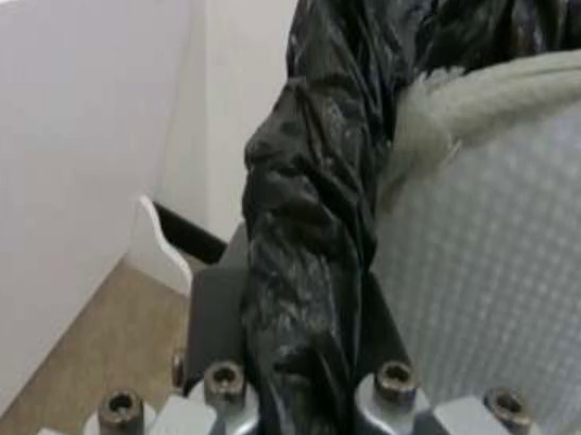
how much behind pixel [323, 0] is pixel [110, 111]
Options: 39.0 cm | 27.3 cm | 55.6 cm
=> 55.6 cm
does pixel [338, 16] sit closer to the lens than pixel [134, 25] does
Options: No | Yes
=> Yes
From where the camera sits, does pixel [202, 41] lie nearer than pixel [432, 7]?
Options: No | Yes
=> No
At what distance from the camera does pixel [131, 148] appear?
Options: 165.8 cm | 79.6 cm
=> 79.6 cm
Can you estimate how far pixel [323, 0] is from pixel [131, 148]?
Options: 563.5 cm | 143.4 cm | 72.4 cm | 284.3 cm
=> 72.4 cm
